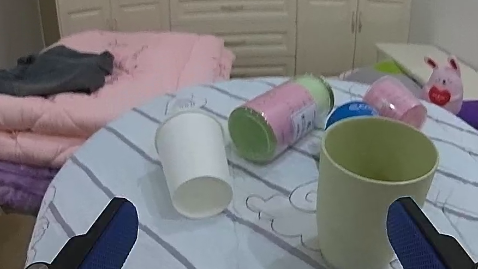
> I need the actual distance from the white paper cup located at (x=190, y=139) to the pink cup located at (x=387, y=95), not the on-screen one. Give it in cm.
24.9
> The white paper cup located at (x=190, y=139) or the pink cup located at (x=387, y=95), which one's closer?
white paper cup
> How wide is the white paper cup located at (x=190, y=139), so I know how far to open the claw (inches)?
2.3
